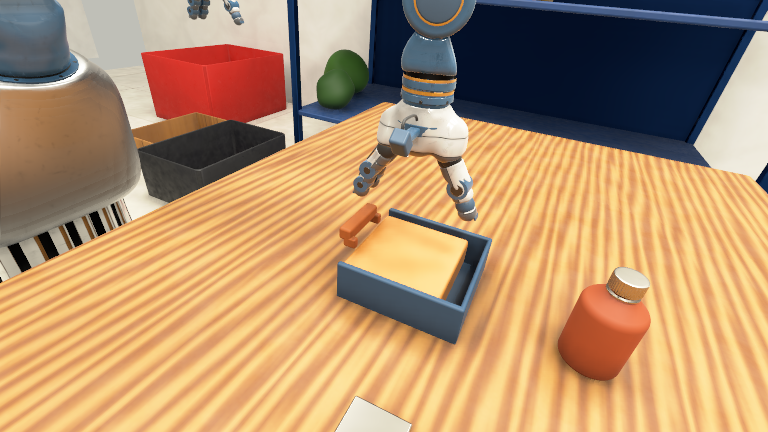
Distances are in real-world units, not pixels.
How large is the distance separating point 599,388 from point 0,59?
889 mm

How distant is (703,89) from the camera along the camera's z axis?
7.858 feet

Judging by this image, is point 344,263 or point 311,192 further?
point 311,192

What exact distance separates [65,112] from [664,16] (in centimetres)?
199.3

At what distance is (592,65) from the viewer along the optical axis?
259.3 cm

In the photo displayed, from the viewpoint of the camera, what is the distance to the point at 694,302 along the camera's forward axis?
0.517 metres

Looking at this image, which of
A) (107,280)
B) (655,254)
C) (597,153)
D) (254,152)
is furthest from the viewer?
(254,152)

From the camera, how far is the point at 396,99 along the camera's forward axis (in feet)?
9.610

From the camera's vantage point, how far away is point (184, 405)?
1.110 ft

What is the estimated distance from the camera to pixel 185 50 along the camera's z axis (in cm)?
333.5

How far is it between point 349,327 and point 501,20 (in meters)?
2.918

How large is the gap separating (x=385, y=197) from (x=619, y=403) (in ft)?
1.540

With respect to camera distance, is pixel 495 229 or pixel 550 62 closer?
pixel 495 229

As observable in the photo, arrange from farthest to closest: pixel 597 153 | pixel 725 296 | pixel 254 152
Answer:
1. pixel 254 152
2. pixel 597 153
3. pixel 725 296

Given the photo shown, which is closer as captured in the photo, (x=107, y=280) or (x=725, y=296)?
(x=107, y=280)

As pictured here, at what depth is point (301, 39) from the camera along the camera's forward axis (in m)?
3.576

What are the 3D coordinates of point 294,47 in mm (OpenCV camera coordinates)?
(-556, -1047, 2270)

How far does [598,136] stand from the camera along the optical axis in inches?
98.53

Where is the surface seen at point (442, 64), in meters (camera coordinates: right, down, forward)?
(0.059, -0.152, 0.367)

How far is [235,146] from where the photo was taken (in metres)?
2.617

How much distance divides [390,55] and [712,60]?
224.1 cm

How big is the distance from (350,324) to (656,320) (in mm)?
401

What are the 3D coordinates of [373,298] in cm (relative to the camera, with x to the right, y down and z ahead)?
(-1.3, 10.0, 44.4)
